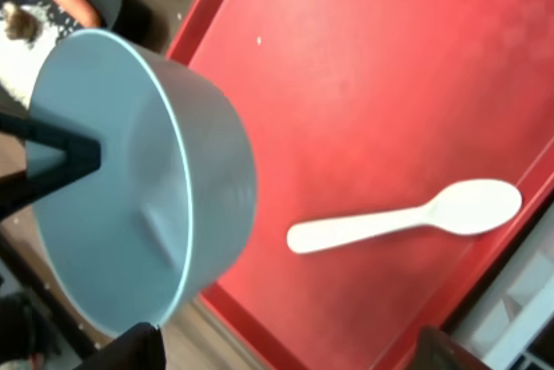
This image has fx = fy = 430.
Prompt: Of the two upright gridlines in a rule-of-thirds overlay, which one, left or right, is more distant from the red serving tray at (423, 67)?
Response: left

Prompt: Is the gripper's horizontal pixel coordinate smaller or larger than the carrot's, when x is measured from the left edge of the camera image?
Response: larger

